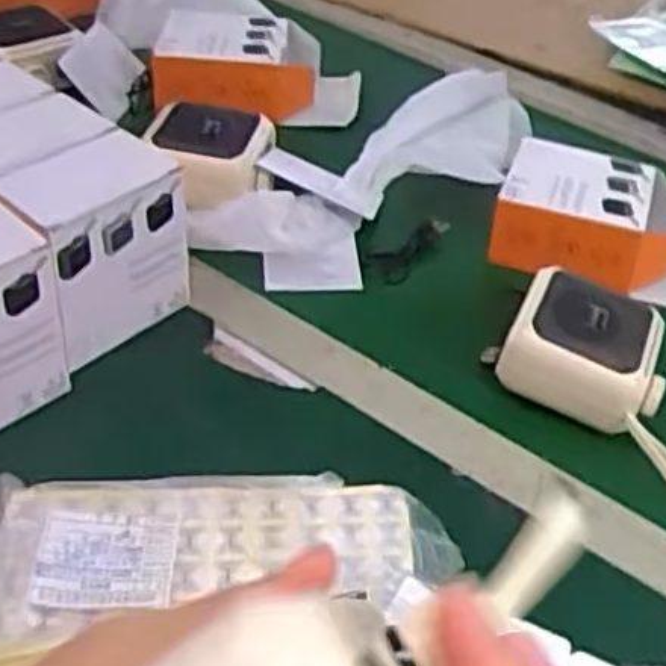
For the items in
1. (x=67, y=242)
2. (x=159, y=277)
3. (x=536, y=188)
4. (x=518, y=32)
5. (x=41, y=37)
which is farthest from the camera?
(x=518, y=32)

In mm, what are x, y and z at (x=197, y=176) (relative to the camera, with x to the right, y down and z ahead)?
(-103, -121, 752)

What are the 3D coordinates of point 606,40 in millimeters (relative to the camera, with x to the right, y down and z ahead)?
(295, -317, 996)

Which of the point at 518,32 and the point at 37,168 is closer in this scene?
the point at 37,168

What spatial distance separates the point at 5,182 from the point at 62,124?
0.082m

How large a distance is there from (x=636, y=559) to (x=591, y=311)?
0.157 metres

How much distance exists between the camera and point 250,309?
679mm

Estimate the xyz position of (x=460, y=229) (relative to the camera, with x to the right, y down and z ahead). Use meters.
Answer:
(0.101, -0.082, 0.755)

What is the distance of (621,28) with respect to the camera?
3.281 ft

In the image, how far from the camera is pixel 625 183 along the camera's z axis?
72.1 centimetres

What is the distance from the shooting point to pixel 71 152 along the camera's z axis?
61.9cm

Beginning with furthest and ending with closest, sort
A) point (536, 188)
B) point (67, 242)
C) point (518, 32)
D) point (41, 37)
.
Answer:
point (518, 32) → point (41, 37) → point (536, 188) → point (67, 242)

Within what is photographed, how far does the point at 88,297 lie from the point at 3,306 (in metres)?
0.072

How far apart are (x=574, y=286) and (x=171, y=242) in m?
0.264

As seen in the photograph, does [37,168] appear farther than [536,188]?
No

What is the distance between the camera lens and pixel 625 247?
2.259 feet

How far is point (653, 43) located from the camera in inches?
38.69

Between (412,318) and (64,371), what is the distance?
0.816 feet

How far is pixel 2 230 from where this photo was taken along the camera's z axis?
0.558 meters

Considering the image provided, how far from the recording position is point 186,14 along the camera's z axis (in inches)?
36.47

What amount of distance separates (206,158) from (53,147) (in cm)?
14.0

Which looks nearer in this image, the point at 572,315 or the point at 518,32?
the point at 572,315

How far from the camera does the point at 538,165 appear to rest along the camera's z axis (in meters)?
0.741
